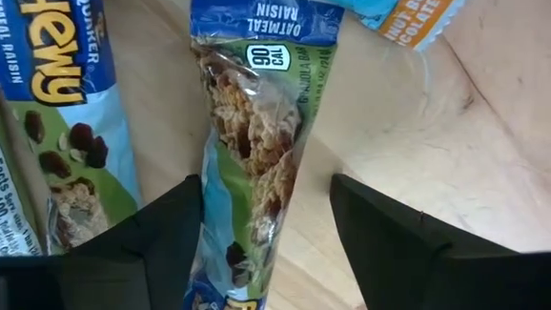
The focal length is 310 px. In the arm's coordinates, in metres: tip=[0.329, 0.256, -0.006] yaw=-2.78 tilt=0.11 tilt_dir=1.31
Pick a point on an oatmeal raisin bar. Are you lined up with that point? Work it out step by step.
Oatmeal raisin bar: pixel (255, 150)
Where the gripper would land: (274, 191)
Offset right in the picture ≈ -0.007 m
Offset up in the picture ≈ 0.026 m
Picture right, in the arm's axes = (cos(yaw), sin(yaw)) = (cos(-2.78), sin(-2.78)) = (-0.935, -0.354)
Picture up, in the arm's axes = (-sin(yaw), cos(yaw)) = (0.354, -0.935)
Move = offset right × picture right + offset up × picture up = -0.007 × (-0.935, -0.354) + 0.026 × (0.354, -0.935) = (0.016, -0.022) m
Goal = tip + move = (0.329, 0.256) + (0.016, -0.022) = (0.345, 0.234) m
Length of the move = √(0.016² + (-0.022)²) = 0.027 m
Lined up (within 0.02 m)? 0.027 ≥ 0.02, so no
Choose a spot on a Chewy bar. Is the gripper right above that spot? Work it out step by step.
Chewy bar: pixel (56, 112)
Where the gripper would land: (274, 191)
Offset right in the picture ≈ -0.056 m
Offset up in the picture ≈ 0.036 m
Picture right, in the arm's axes = (cos(yaw), sin(yaw)) = (cos(-2.78), sin(-2.78)) = (-0.935, -0.354)
Picture up, in the arm's axes = (-sin(yaw), cos(yaw)) = (0.354, -0.935)
Move = offset right × picture right + offset up × picture up = -0.056 × (-0.935, -0.354) + 0.036 × (0.354, -0.935) = (0.065, -0.014) m
Goal = tip + move = (0.329, 0.256) + (0.065, -0.014) = (0.394, 0.242) m
Length of the move = √(0.065² + (-0.014)²) = 0.066 m
Lined up (within 0.02 m)? 0.066 ≥ 0.02, so no
